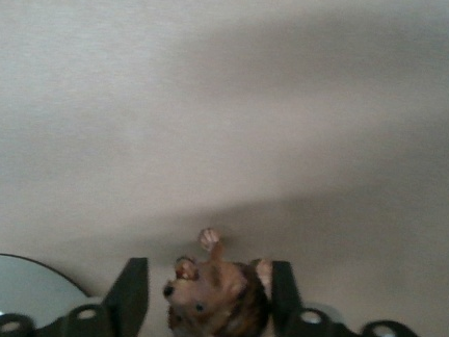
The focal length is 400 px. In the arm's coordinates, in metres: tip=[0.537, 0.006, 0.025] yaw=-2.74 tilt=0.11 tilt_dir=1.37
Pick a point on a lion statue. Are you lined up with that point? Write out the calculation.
Lion statue: at (215, 309)
Spot straight below the gripper: (208, 298)
Offset right in the image ≈ 0.007 m
Offset up in the image ≈ 0.016 m (measured in the arm's xy plane; from this camera angle, the point appears below the landing spot)
Image right, in the arm's axes = (cos(yaw), sin(yaw)) = (cos(-2.74), sin(-2.74)) = (-0.920, -0.391)
Image up, in the arm's axes = (-sin(yaw), cos(yaw)) = (0.391, -0.920)
Move = offset right × image right + offset up × image up = 0.007 × (-0.920, -0.391) + 0.016 × (0.391, -0.920) = (0.000, -0.017) m
New position = tip + move = (0.537, 0.006) + (0.000, -0.017) = (0.537, -0.011) m
Length of the move = √(0.000² + (-0.017)²) = 0.017 m
Lined up (within 0.02 m)? 0.017 < 0.02, so yes
